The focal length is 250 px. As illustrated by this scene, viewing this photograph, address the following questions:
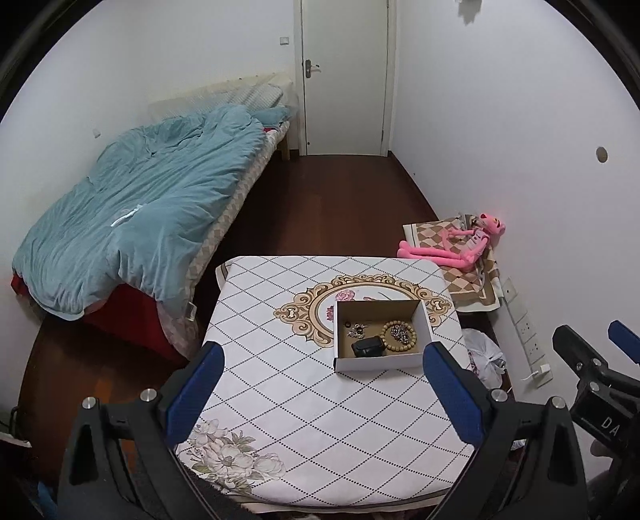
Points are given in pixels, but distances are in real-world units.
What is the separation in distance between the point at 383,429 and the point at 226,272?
57.5 cm

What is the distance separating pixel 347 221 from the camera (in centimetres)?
155.3

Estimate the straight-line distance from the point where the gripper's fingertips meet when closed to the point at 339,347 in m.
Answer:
0.362

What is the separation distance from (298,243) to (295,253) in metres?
0.079

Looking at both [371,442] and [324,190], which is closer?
[371,442]

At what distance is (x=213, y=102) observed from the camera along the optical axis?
1780 millimetres

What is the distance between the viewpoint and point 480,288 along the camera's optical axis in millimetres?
857

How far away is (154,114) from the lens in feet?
5.912

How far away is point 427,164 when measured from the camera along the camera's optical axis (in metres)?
1.496

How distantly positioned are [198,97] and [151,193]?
1.777m

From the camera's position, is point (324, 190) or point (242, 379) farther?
point (324, 190)

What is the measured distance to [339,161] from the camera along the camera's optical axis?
230.0 cm

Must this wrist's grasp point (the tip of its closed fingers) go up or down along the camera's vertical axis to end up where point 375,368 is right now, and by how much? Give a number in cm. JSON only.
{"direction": "down", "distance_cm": 14.6}

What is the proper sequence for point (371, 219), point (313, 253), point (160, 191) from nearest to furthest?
point (160, 191), point (313, 253), point (371, 219)

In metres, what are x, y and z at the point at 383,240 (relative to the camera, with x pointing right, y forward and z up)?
(0.362, 1.417, 0.186)

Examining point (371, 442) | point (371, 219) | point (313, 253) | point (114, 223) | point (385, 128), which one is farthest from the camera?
point (385, 128)

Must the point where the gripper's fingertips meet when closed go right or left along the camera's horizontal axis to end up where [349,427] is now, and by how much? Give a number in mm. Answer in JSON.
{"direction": "right", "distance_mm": 47}

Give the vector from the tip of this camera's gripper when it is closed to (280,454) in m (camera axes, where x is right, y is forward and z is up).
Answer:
(-0.070, 0.196, -0.273)

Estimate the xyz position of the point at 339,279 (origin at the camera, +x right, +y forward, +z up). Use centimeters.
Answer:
(4.3, 60.3, -1.7)

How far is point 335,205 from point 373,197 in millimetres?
315

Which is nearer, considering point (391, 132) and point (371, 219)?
point (371, 219)

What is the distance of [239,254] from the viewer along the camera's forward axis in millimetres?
1347

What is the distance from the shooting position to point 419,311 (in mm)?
468

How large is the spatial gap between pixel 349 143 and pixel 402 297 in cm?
224.4

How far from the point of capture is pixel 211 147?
1.068 metres

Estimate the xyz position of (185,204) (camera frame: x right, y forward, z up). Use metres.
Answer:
(-0.408, 0.631, 0.203)

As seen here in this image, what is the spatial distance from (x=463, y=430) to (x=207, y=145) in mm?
1463
